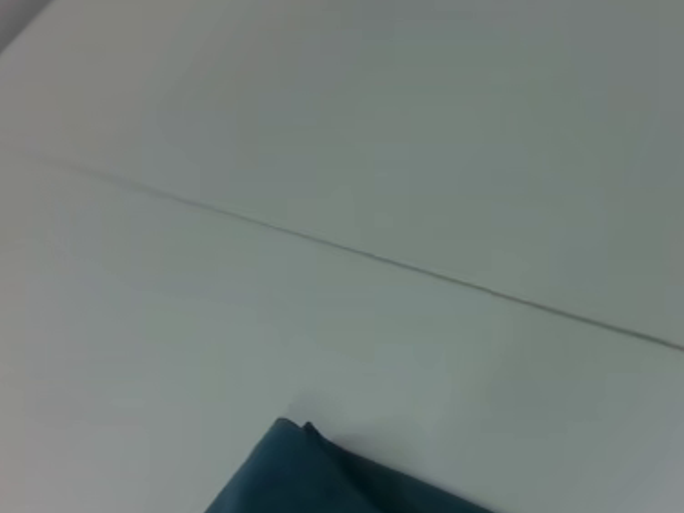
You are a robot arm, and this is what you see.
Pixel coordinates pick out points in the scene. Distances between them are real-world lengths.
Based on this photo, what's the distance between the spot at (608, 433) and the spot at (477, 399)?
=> around 60mm
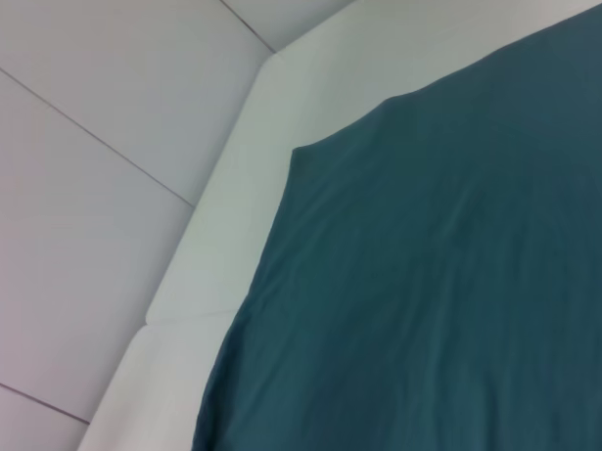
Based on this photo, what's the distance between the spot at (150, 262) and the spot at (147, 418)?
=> around 304mm
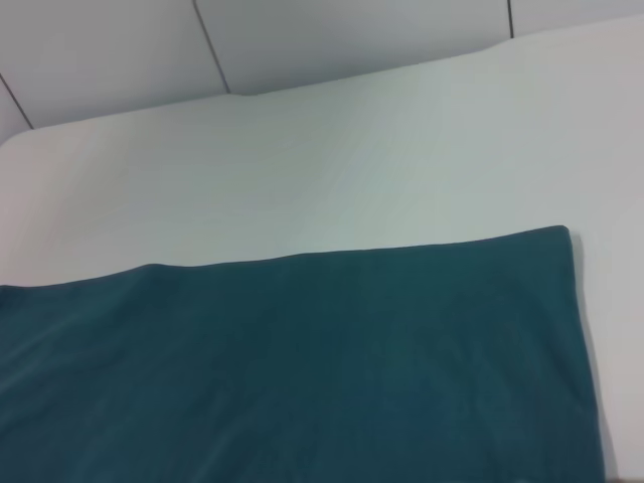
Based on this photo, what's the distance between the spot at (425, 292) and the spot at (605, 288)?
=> around 120mm
